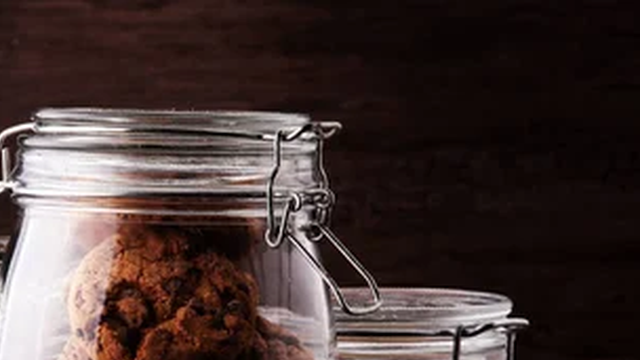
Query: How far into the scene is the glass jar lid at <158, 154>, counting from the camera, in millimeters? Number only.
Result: 676
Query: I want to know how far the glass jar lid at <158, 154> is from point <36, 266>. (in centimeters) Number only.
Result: 5.5
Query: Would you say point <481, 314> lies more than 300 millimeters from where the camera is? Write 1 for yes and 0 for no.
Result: 1
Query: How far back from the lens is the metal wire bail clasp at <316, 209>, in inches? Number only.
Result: 28.4
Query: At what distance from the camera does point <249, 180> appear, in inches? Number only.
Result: 27.0
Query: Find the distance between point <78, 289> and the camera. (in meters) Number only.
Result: 0.674
